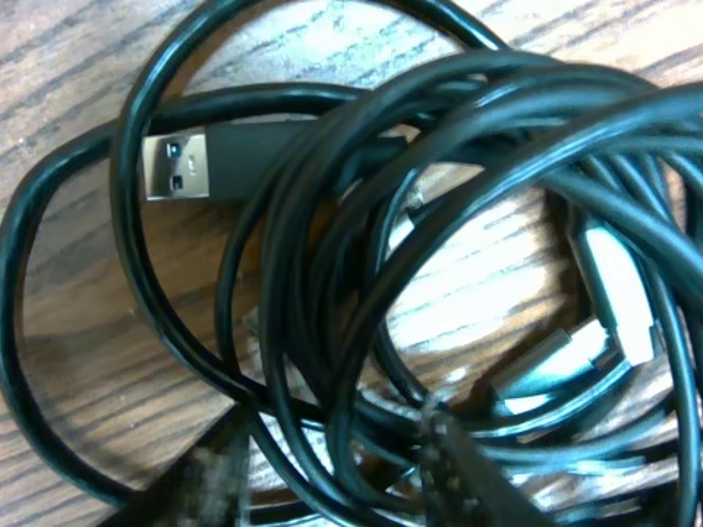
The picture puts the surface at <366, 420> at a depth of 107 mm.
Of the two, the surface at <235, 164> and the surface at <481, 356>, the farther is the surface at <481, 356>.
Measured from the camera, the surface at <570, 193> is 86 mm away.
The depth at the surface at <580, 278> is 112 mm.
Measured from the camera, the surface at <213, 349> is 106 mm away.
